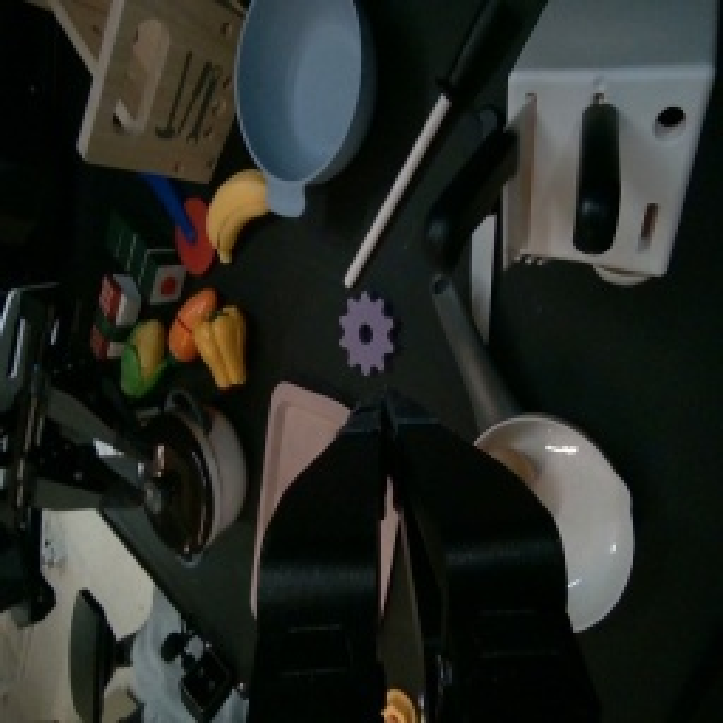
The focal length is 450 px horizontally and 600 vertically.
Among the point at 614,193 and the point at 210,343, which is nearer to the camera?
the point at 614,193

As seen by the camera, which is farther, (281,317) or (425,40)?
(281,317)

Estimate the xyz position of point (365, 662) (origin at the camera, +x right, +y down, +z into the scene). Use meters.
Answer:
(0.000, 0.035, 0.069)

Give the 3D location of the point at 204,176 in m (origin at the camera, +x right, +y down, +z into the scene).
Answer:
(-0.158, -0.137, 0.438)

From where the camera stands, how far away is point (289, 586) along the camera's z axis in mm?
72

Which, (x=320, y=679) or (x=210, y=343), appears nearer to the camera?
(x=320, y=679)

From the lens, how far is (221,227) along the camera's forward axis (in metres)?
0.411

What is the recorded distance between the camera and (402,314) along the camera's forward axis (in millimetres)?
358

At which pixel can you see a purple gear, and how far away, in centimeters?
(368,337), 37.4 centimeters

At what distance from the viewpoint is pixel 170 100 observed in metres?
0.364

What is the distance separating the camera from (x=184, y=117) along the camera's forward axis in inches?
15.10

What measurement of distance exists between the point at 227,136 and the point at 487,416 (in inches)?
12.48

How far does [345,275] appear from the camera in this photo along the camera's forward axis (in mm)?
372

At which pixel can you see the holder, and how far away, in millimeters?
[628,139], 167 millimeters

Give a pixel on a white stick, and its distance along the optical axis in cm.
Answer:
(413,162), 32.8 cm

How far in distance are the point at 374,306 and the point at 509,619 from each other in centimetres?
29.7

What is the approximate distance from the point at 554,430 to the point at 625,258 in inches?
4.90

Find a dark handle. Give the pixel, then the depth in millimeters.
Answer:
(594, 179), 138 millimeters

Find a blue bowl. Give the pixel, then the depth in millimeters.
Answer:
(306, 83), 364 millimeters

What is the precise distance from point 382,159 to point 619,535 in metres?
0.261

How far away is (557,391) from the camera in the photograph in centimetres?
30.6

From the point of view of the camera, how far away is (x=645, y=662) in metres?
0.296

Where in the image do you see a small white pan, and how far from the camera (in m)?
(552, 495), 0.314 m
